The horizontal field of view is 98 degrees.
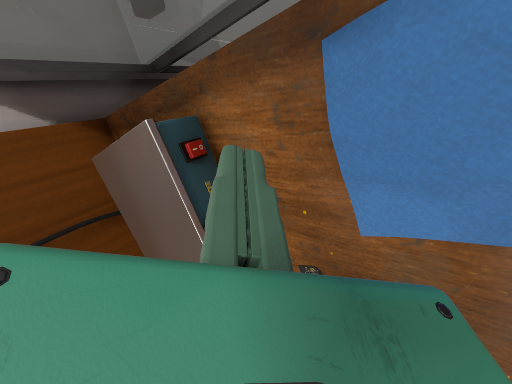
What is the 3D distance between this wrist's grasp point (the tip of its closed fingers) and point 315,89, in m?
0.07

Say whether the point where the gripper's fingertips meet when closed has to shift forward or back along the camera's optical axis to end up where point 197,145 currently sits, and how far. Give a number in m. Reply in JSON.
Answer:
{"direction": "forward", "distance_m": 0.052}

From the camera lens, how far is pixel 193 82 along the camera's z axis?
20.3 cm

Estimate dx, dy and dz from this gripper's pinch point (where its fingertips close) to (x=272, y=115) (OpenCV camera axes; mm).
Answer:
(24, -32, 31)

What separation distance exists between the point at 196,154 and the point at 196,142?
12 mm

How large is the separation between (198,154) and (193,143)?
10mm

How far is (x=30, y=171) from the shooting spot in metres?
0.25

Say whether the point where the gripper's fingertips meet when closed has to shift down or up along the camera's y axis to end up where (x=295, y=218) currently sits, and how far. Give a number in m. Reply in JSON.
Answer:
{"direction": "down", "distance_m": 0.052}

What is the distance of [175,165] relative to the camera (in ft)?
0.61

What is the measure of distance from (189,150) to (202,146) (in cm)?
1.7

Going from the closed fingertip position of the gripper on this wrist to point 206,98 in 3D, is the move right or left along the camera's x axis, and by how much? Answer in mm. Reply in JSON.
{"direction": "left", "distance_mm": 34}

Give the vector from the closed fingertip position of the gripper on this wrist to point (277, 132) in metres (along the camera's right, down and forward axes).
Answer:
(0.028, -0.019, 0.034)

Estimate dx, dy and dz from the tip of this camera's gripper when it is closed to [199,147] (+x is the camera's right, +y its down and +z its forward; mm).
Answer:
(-39, -11, 54)

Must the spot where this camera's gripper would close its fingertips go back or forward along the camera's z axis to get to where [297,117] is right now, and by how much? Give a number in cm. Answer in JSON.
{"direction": "forward", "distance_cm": 2.1}

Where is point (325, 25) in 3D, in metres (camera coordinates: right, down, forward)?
(0.041, -0.099, 0.133)

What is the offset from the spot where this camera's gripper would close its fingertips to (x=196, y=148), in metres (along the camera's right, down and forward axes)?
(-0.041, -0.010, 0.050)

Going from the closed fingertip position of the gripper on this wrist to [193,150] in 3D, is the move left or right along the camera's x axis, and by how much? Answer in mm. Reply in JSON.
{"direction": "left", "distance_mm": 42}

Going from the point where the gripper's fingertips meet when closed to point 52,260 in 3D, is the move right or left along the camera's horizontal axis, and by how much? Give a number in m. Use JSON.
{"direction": "left", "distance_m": 0.025}

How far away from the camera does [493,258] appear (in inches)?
5.25

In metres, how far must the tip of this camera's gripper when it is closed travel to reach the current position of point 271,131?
0.05
